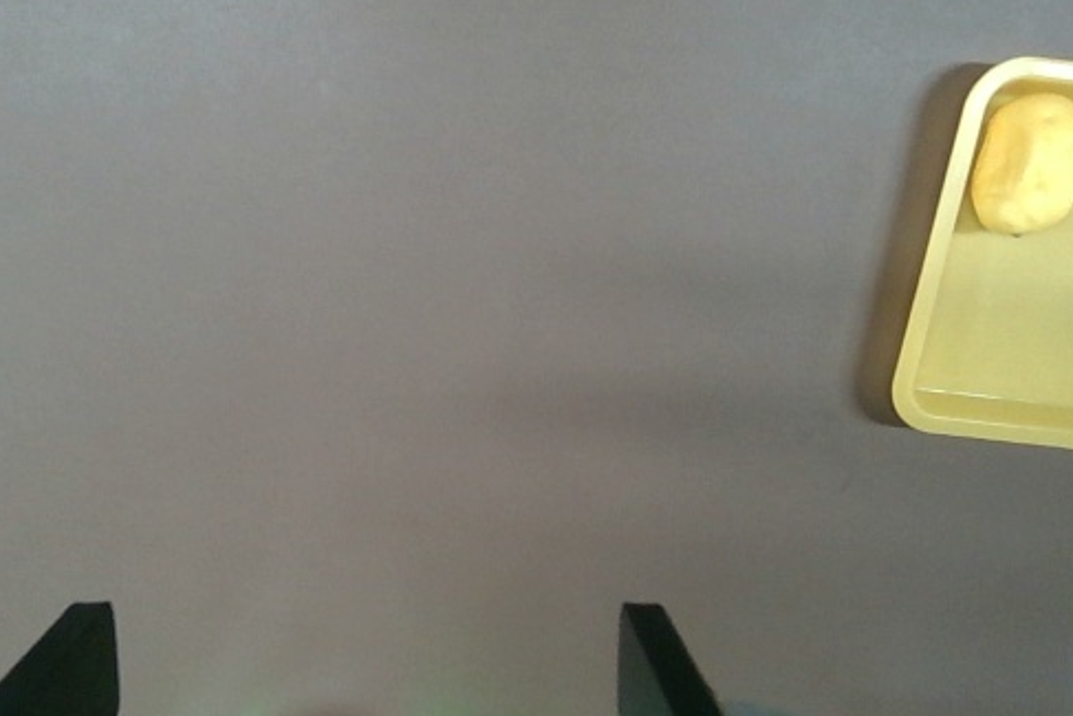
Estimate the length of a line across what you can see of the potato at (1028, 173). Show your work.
True size ≈ 9.4 cm
Edges: (1008, 234), (1055, 94)
Apparent size = √((1055 − 1008)² + (234 − 94)²) = 148 px
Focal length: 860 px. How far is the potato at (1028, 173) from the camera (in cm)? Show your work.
Depth = focal length × true size ÷ apparent size = 860 × 9.4 ÷ 148 = 54.6 cm
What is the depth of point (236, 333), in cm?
64.3
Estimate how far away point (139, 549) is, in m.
0.688
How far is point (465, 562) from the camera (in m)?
0.677
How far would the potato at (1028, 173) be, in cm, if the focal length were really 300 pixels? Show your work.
Depth = focal length × true size ÷ apparent size = 300 × 9.4 ÷ 148 = 19.1 cm
